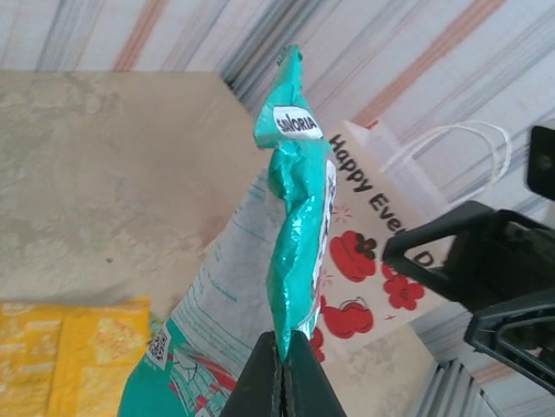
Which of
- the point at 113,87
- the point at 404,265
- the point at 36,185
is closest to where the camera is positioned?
the point at 404,265

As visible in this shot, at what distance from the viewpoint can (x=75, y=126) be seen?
0.568 metres

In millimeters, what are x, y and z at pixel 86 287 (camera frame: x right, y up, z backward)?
(-201, -83, -450)

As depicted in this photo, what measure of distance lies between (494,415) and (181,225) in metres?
0.687

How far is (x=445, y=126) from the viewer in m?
0.746

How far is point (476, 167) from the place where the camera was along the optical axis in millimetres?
736

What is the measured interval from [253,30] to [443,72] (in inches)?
14.53

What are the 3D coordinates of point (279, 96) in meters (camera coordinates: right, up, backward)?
(0.000, 0.029, -0.110)

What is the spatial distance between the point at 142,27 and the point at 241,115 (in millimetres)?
269

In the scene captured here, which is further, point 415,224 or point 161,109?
point 161,109

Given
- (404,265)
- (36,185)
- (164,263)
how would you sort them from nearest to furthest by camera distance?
1. (404,265)
2. (36,185)
3. (164,263)

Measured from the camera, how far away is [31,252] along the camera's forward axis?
1.429 feet

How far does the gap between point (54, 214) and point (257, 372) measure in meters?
0.470

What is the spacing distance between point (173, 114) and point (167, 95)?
0.043 meters

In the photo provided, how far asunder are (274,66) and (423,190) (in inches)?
19.50

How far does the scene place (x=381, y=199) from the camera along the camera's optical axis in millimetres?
429

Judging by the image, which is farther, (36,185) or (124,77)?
(124,77)

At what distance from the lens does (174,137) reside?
686mm

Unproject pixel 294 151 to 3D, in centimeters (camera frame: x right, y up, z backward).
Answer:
(0.4, 1.3, -9.5)

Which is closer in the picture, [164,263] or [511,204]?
[164,263]

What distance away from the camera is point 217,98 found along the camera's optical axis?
0.836 metres

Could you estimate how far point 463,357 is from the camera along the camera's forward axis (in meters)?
0.833

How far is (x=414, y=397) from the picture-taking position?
68.8 cm
